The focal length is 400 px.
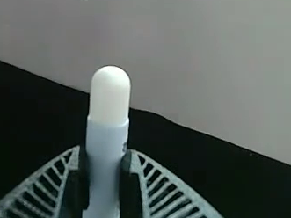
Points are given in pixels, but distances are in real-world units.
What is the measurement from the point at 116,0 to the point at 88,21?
0.185 feet

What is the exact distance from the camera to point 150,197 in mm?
110

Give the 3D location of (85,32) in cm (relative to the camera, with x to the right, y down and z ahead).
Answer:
(-7.2, -9.1, 46.4)

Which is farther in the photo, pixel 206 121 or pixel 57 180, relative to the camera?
pixel 206 121

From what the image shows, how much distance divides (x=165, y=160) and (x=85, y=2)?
20.3 centimetres

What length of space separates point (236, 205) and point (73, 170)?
335 mm

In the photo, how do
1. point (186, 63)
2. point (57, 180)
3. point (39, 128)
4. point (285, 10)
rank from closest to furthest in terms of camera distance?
point (57, 180)
point (285, 10)
point (186, 63)
point (39, 128)

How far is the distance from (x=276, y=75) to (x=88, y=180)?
0.278m

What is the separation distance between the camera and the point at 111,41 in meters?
0.451

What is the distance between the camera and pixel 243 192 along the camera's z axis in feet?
1.430

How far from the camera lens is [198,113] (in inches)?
17.80

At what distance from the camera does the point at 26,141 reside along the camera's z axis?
51.5 cm

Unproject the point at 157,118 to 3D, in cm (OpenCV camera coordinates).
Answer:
(1.5, 1.2, 50.6)

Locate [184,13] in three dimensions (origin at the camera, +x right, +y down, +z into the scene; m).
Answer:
(0.037, -0.090, 0.375)

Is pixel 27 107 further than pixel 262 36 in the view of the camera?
Yes

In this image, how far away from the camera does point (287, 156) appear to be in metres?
0.423

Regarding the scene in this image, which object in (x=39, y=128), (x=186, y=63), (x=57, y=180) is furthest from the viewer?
(x=39, y=128)

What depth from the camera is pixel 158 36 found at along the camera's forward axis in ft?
1.344

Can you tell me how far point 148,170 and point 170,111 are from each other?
0.354 metres

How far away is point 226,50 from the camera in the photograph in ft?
1.237

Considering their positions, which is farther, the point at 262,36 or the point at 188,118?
the point at 188,118

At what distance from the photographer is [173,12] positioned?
14.92 inches
